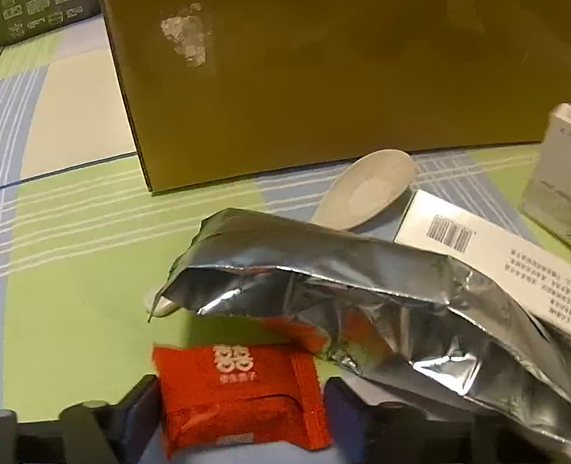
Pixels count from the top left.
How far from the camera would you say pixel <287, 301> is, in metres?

0.133

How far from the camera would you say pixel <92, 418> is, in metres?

0.086

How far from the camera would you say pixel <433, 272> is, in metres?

0.129

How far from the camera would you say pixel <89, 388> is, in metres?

0.160

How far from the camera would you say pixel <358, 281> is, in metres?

0.124

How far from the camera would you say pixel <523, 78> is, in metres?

0.235

